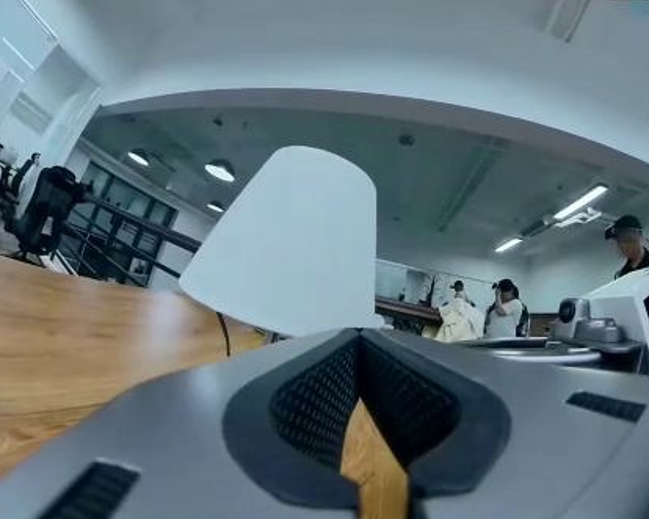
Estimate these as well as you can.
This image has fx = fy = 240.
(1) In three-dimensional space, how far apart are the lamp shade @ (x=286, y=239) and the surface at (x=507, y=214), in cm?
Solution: 475
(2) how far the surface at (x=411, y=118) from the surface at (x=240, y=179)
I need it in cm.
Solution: 476
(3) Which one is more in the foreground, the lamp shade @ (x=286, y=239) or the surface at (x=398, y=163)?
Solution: lamp shade @ (x=286, y=239)
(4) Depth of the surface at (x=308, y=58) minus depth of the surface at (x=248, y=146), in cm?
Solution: -260
